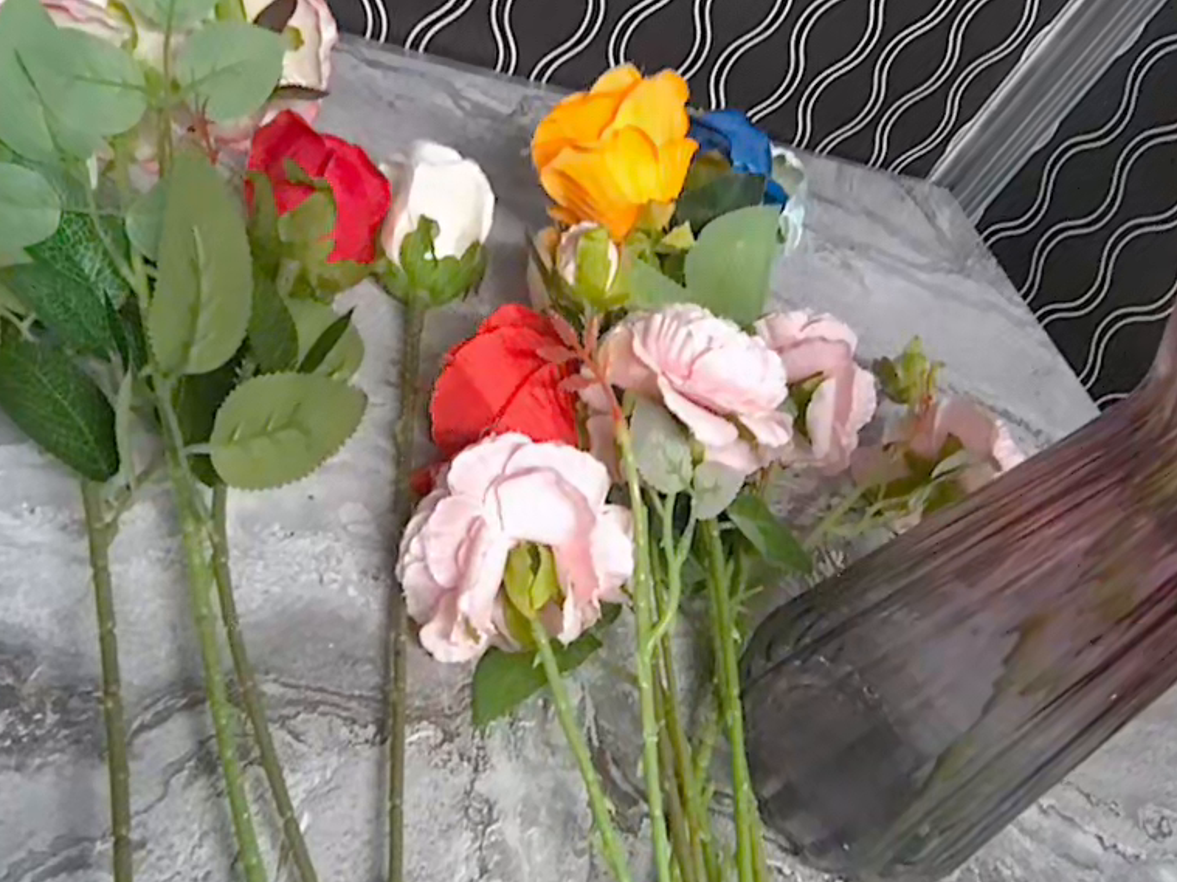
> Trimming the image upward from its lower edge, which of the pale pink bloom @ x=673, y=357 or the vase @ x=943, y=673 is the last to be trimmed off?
the pale pink bloom
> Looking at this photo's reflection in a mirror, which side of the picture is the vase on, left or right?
left
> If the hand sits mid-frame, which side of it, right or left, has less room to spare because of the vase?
right
